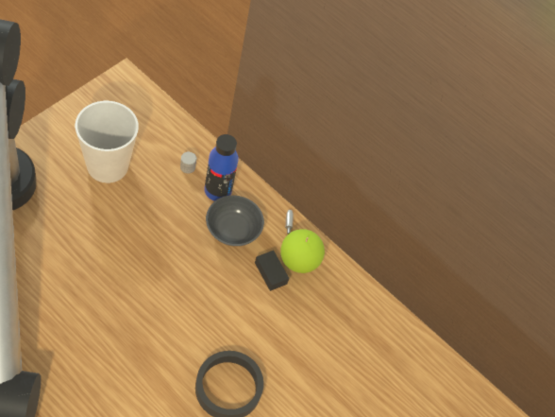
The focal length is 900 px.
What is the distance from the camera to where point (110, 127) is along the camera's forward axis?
4.521 feet

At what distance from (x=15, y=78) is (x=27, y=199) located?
1.000m

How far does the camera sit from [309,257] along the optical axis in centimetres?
131.2

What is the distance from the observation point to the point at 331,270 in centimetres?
136.8

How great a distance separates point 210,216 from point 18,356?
0.371 m

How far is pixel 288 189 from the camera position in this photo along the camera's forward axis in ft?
6.796

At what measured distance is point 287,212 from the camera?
55.13 inches

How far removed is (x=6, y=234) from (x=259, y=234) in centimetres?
39.2

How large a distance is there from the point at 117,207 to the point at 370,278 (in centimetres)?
40.1

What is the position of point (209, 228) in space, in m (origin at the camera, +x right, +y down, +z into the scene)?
(-0.102, 0.030, 1.342)

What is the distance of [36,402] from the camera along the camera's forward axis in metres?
1.147

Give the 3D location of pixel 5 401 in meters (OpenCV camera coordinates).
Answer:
(-0.328, 0.232, 1.084)

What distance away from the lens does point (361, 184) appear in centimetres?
184.9

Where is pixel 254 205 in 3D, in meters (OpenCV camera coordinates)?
(-0.035, -0.004, 1.376)

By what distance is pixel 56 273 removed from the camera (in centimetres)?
129.6

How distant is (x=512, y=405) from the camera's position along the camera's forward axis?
4.256 feet
